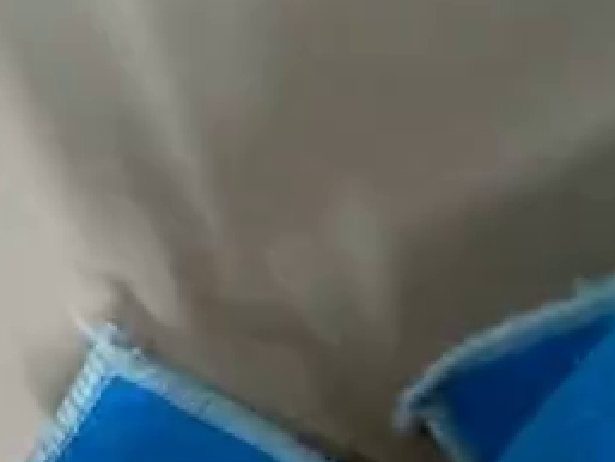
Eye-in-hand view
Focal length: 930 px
Question: Tell me how far into the scene the surface at 34,178 sits, measured from the camera. Use inches.
Answer: 7.3 inches

Question: Does the surface at 484,39 fall at a range of less than 3 inches from the camera? (Y/N)
Answer: N

Question: If I'm looking through this camera, how far away is the surface at 410,257, in inches?
Answer: 7.1 inches

Question: How far is the surface at 443,341 from me, looking through this camera, in inches?
Answer: 7.2 inches

